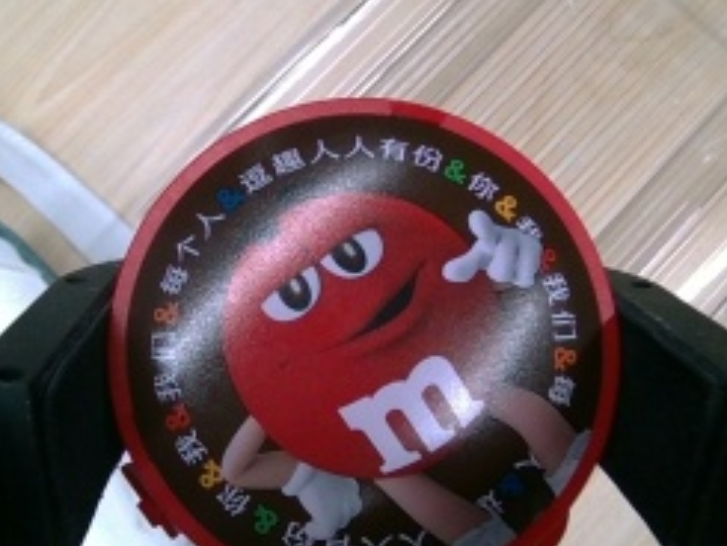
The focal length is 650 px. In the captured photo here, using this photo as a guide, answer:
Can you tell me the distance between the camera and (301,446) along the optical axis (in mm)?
82

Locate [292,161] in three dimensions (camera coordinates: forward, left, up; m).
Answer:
(0.084, 0.009, 0.014)

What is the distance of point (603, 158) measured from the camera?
30.4cm

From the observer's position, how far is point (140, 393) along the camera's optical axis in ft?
0.267

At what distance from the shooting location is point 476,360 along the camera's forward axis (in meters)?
0.085

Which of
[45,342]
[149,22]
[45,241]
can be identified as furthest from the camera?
[149,22]

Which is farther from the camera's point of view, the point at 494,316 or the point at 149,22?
the point at 149,22

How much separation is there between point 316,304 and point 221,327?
1.3 cm

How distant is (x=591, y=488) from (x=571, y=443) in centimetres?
22.0

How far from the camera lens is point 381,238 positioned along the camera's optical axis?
0.277 ft

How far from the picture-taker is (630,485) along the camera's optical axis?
0.089m

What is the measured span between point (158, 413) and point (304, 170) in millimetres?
37

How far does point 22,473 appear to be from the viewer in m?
0.066

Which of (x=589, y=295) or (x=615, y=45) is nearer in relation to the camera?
(x=589, y=295)

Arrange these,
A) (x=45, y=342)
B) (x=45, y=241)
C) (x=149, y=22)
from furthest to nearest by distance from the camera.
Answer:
(x=149, y=22)
(x=45, y=241)
(x=45, y=342)

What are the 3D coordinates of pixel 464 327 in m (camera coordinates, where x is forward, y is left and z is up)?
(0.085, -0.013, -0.007)

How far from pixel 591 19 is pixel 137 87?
213 millimetres

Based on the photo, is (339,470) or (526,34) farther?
(526,34)

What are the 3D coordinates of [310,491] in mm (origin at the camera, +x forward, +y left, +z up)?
(82, 7, -28)

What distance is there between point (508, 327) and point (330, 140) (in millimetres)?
34

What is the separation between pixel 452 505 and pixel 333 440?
1.7 centimetres

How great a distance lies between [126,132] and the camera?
29.0 cm

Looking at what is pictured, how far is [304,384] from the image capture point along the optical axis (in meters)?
0.083
